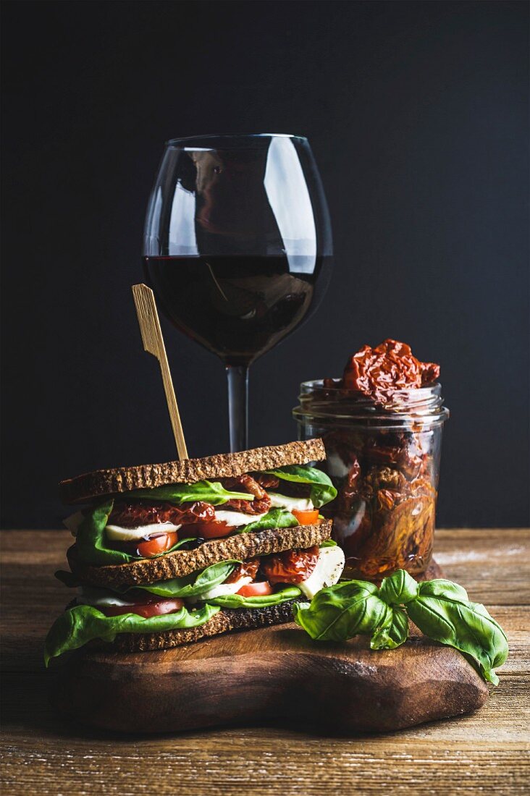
Operator: Check the length of the sandwich seen at (195, 547). Answer in a sentence.
Robot: It's about 12.8 cm long.
Operator: Check the length of the toasted bread slice seen at (200, 556). Answer in a sentence.
Robot: It's about 11.4 cm long.
Operator: Check the length of the whole grain bread crust seen at (188, 470). Answer in a sentence.
Robot: It's about 12.0 cm long.
